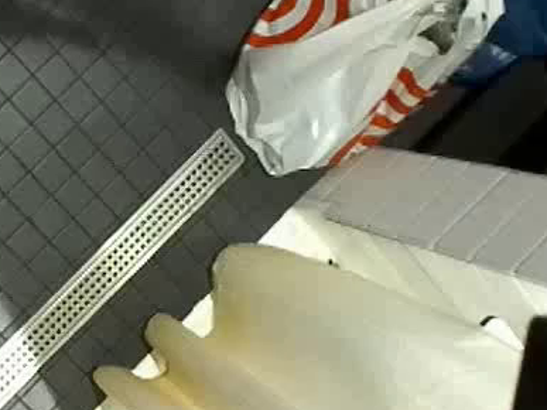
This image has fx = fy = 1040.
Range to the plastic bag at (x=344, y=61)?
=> roughly 1.47 meters
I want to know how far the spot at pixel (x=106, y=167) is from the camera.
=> roughly 1.55 meters
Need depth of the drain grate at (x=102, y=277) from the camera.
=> roughly 1.56 meters
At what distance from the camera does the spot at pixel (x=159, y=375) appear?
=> roughly 1.56 meters
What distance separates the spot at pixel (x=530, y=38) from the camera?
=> roughly 1.62 meters
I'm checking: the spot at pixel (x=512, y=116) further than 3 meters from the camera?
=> nope
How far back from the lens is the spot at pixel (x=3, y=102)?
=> roughly 1.47 meters
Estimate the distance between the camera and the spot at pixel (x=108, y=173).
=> roughly 1.56 meters
